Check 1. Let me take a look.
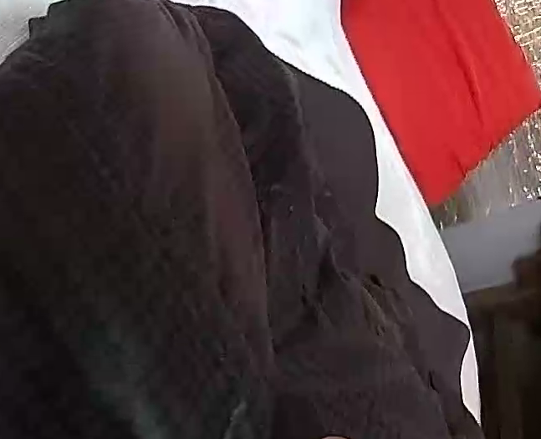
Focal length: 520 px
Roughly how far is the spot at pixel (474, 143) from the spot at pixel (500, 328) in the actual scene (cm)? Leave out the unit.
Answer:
57.6
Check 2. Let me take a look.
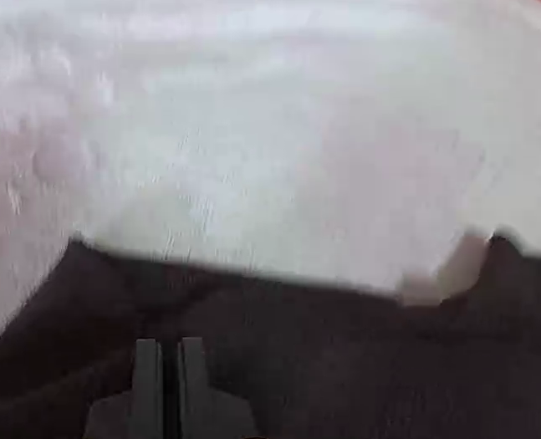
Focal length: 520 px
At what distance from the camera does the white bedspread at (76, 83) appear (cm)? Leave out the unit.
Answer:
20.3
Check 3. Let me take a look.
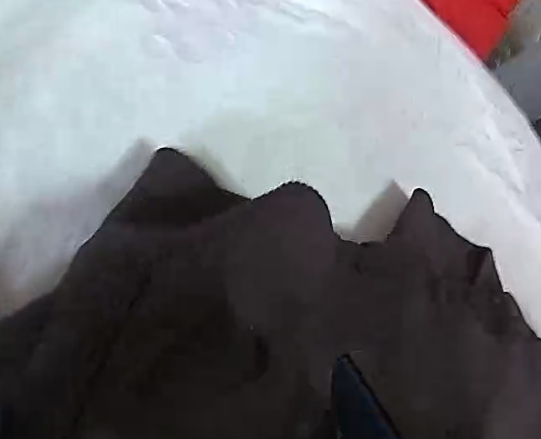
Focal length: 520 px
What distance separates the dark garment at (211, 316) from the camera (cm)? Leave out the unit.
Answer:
18.0
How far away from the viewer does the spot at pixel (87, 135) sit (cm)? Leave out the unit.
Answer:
20.4
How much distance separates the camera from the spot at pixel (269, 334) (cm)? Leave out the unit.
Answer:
19.4
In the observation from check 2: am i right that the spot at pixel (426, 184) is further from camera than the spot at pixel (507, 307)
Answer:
yep
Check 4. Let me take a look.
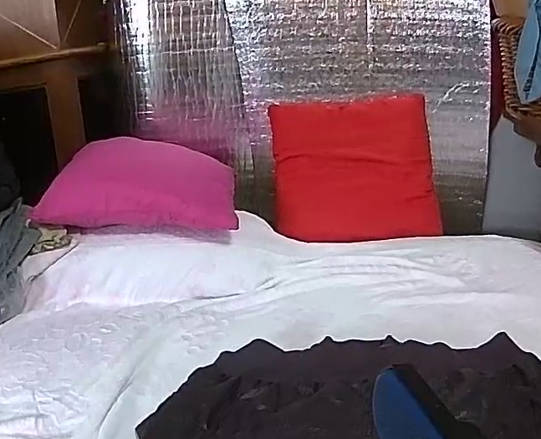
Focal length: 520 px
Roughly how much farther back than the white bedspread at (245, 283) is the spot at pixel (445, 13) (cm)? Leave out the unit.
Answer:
25.7
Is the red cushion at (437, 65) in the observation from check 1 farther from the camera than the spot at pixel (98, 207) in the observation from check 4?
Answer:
nope
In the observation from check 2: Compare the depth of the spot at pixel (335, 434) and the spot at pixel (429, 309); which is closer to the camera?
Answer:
spot at pixel (335, 434)
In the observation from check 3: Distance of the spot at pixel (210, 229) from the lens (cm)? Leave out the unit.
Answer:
19.4
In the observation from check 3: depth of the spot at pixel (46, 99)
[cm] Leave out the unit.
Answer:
19.6
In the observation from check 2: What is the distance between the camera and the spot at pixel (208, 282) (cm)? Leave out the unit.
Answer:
16.1
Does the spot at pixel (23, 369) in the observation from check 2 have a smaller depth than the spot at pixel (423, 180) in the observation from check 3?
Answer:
yep
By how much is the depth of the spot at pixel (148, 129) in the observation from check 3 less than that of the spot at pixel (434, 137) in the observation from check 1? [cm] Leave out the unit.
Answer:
57.6
